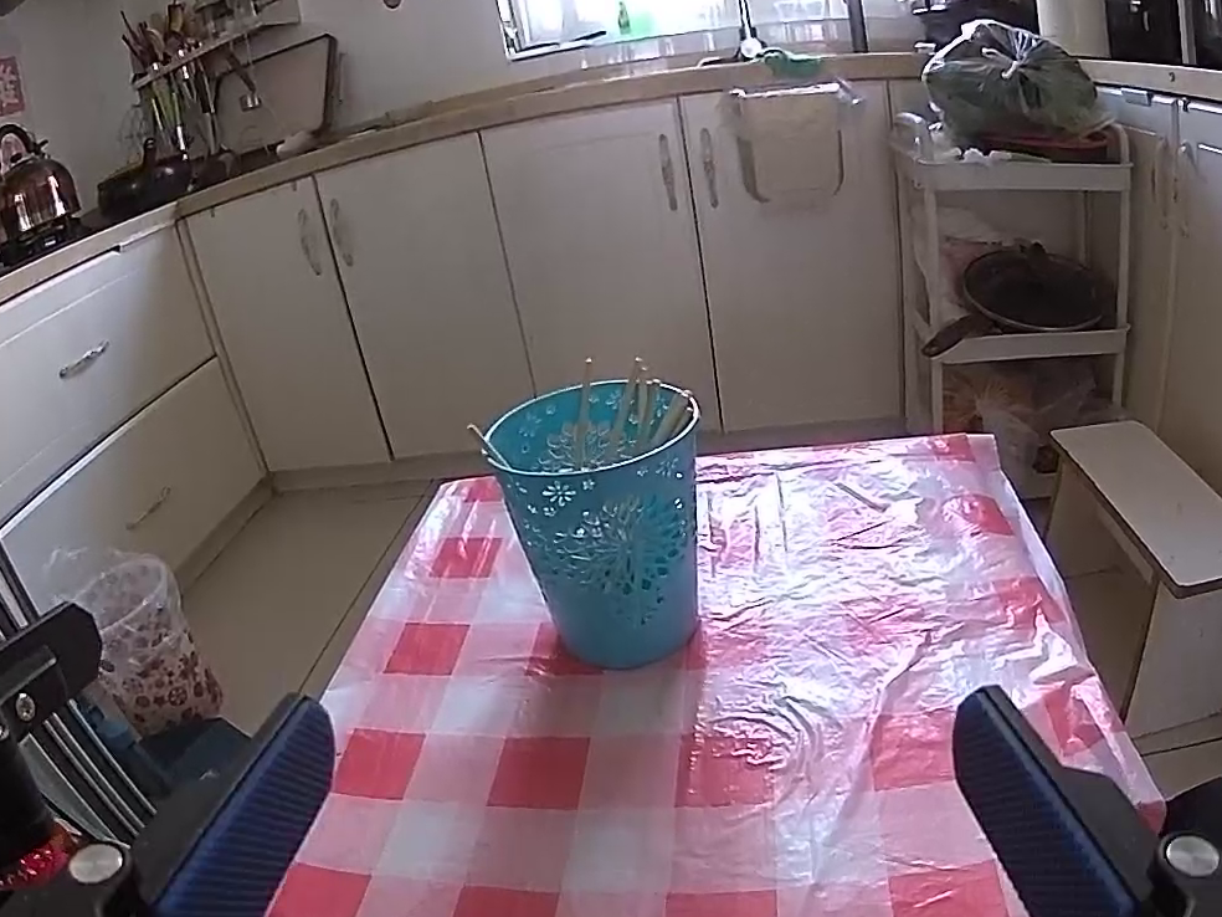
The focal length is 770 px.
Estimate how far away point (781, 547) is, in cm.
59.1
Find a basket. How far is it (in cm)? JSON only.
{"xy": [606, 533], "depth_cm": 43.9}
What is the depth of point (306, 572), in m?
1.470
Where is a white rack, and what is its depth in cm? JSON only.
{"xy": [930, 297], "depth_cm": 116.8}
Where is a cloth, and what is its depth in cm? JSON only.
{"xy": [709, 881], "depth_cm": 34.7}
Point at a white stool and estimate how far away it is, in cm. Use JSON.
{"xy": [1130, 505], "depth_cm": 81.5}
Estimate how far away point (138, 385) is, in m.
1.315
